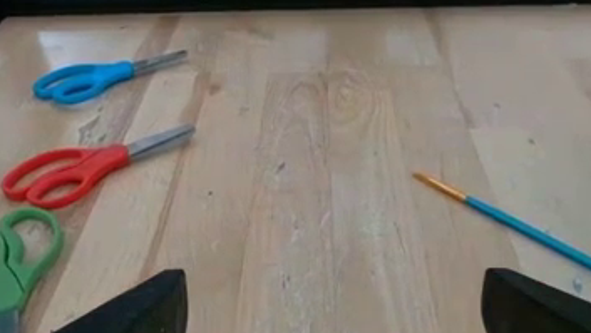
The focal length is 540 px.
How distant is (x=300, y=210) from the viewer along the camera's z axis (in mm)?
311

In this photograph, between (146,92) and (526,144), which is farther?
(146,92)

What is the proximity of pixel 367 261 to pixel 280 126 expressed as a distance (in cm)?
13.8

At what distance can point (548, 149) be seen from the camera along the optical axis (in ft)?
1.16

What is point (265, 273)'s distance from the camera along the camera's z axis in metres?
0.27

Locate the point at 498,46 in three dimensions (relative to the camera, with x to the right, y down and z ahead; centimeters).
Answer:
(17.2, -10.2, 47.2)

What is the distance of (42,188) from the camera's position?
32.3 cm

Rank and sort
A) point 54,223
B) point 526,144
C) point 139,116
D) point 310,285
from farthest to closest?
point 139,116 → point 526,144 → point 54,223 → point 310,285

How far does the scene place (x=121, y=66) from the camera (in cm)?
44.0

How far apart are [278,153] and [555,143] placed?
0.18 m

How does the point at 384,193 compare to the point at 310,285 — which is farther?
the point at 384,193

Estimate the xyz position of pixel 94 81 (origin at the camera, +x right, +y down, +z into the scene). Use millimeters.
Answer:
(-158, -66, 423)

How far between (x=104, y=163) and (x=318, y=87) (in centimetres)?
17.3

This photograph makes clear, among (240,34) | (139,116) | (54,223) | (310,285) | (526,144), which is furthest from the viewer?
(240,34)

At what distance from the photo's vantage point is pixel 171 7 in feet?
1.80

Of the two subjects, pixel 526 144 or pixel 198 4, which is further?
pixel 198 4

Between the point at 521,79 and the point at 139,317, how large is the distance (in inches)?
16.01

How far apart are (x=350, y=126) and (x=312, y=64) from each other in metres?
0.10

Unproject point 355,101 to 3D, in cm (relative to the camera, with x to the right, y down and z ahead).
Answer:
(4.4, -4.8, 40.6)

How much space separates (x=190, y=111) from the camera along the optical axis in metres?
0.40

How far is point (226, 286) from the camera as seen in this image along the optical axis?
0.27 meters

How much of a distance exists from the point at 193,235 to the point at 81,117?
0.525 ft

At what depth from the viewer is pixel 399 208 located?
0.31 m
